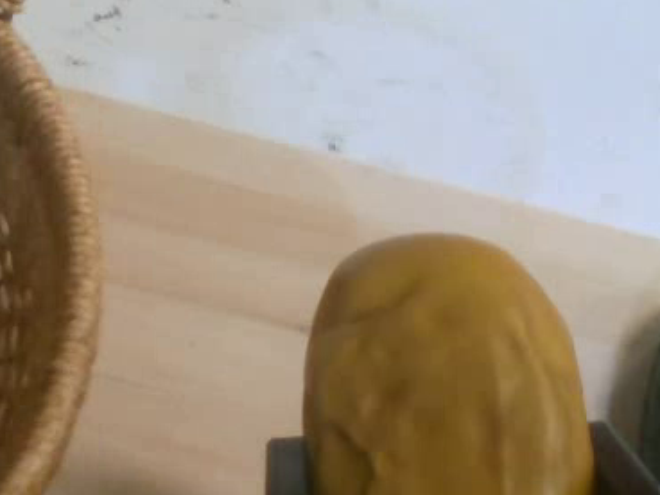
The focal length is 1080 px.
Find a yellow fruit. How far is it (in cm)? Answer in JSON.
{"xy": [447, 429], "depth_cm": 15.8}
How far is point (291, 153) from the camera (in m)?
0.404
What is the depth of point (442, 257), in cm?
17.8
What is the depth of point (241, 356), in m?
0.363
